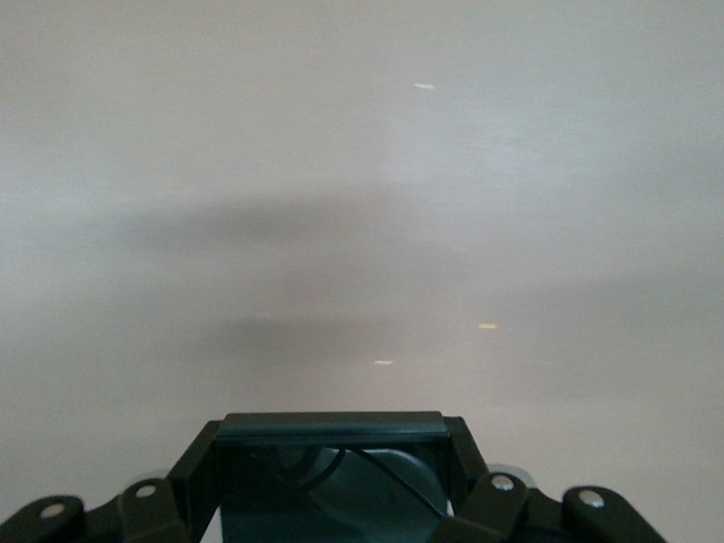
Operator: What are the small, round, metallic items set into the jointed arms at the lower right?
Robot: Screw or bolt heads
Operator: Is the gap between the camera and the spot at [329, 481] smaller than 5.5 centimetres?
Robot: No.
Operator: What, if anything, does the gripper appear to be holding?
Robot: Nothing visible
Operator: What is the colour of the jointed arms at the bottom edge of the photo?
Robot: Black
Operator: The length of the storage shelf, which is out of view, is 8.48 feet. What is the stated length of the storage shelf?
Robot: 8.48 feet
